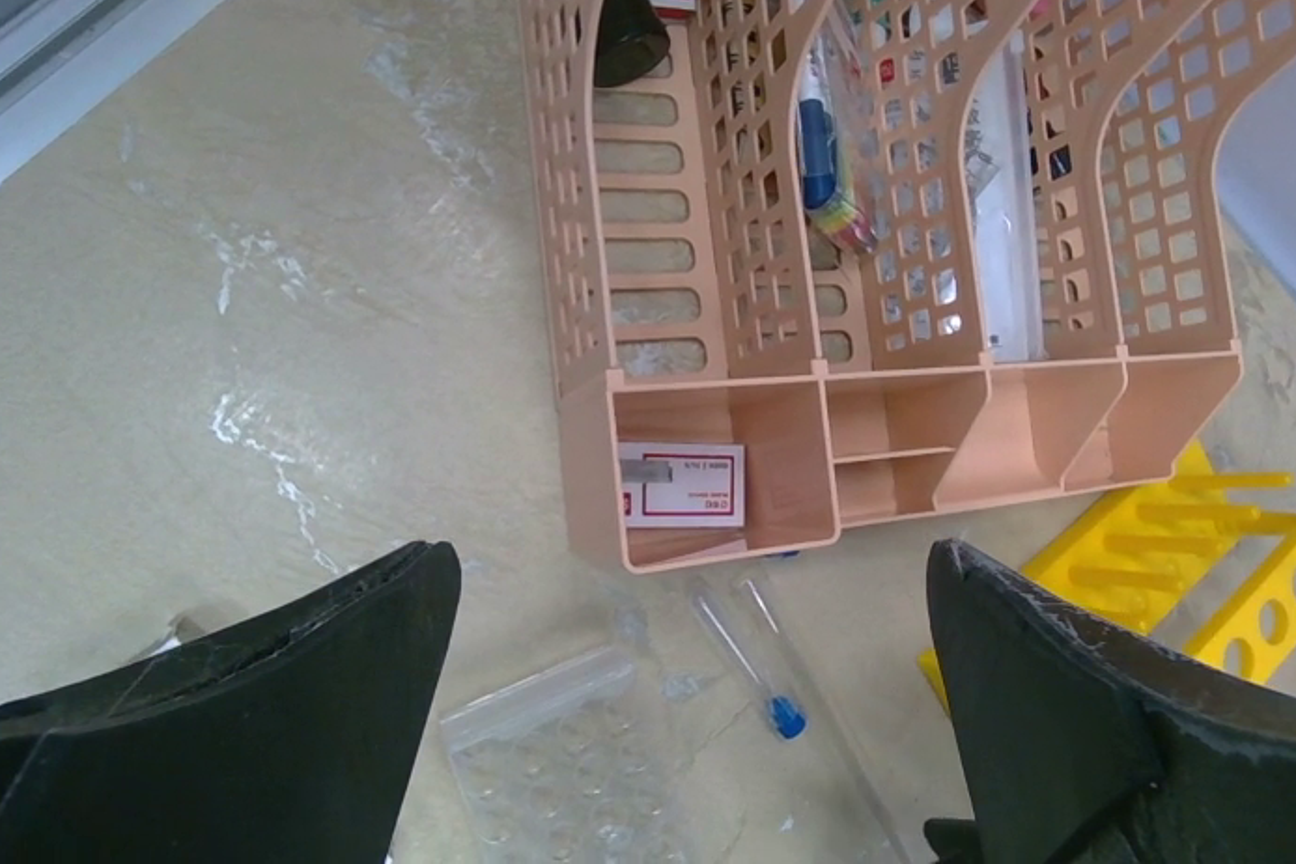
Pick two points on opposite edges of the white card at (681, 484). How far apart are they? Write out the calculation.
True size: about 3.7 cm
Edge pixels: (681, 443), (681, 527)
Size in pixels = 527 - 443 = 84 px
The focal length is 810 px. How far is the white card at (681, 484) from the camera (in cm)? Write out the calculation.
Distance from the camera = focal length * true size / size in pixels = 810 * 3.7 / 84 = 35.7 cm
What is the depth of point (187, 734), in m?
0.074
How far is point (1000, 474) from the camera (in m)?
0.407
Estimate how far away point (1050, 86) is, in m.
0.396
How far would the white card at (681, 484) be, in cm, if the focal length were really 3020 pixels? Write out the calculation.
Distance from the camera = focal length * true size / size in pixels = 3020 * 3.7 / 84 = 133.0 cm
